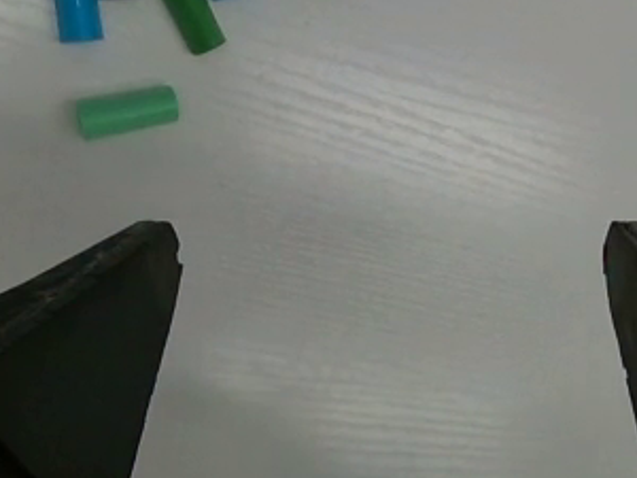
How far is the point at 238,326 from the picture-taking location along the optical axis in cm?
29.9

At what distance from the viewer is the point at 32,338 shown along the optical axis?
0.103m

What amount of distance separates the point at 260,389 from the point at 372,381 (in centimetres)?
4.3

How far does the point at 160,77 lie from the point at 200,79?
1.3cm

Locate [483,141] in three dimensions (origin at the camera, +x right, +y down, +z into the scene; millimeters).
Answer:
(64, -38, 318)

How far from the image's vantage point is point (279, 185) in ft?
0.966

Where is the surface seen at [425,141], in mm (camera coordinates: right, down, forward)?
(41, -37, 310)

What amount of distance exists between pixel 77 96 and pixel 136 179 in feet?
0.105

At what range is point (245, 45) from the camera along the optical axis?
11.07 inches

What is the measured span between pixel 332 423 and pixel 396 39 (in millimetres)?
144

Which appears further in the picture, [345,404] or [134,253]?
[345,404]

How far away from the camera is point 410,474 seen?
334mm

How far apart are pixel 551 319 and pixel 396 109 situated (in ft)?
0.374

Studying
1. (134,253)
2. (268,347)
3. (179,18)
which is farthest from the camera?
(268,347)

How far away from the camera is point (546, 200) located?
0.333m

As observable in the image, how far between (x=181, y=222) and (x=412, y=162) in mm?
87

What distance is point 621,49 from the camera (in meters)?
0.332

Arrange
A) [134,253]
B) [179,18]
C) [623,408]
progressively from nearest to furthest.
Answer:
[134,253] < [179,18] < [623,408]

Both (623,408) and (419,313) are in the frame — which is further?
(623,408)

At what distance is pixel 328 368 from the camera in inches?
12.34

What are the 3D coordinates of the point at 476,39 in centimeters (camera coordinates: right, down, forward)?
(6.0, -7.6, 30.9)

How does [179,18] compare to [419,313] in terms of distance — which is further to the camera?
[419,313]

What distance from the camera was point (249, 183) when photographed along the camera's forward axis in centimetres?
29.1
